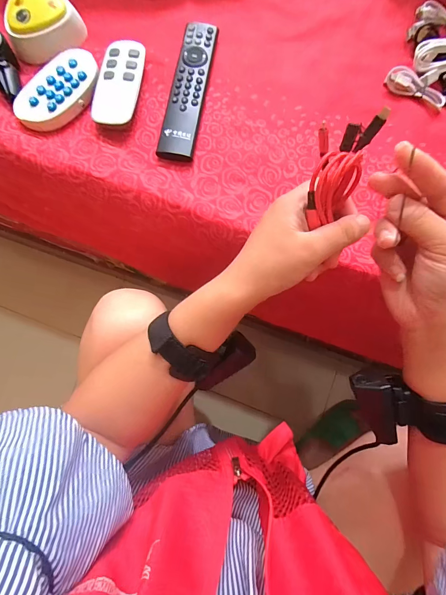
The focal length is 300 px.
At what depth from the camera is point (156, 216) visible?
34.2cm

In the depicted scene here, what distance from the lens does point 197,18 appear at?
0.391 m

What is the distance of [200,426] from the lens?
1.486ft

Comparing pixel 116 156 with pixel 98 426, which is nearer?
pixel 98 426

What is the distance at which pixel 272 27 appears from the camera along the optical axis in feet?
1.261

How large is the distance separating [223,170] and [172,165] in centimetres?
5.9

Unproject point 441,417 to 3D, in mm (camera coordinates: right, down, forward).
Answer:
(173, 96, 233)

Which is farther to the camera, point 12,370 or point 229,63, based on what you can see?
point 12,370

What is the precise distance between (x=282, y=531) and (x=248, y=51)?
54.6 cm

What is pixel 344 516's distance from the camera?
36.4 cm

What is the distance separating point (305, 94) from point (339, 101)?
0.041 metres

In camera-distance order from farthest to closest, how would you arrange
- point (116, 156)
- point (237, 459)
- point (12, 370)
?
1. point (12, 370)
2. point (116, 156)
3. point (237, 459)

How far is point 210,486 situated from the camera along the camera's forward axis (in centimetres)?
27.9

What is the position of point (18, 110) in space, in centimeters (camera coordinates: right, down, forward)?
(-23.8, -21.7, 35.2)

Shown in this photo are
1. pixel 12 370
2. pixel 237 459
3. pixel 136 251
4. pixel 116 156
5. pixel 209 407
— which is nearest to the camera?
pixel 237 459

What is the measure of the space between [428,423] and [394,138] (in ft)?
1.017

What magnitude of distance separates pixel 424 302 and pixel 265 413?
0.769 meters

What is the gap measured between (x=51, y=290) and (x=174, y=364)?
1272 millimetres

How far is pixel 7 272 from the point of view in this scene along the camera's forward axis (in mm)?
1146

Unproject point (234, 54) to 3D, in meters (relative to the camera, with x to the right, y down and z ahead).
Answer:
(0.014, -0.302, 0.378)

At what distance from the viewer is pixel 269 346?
935 millimetres

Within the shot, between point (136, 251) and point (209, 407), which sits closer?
point (136, 251)

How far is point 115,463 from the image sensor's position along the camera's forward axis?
250 mm
